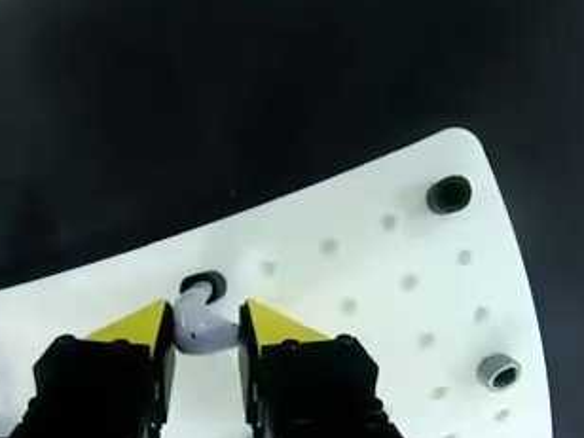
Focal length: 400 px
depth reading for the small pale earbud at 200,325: 96 mm
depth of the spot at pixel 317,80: 137 mm
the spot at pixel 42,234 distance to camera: 146 mm
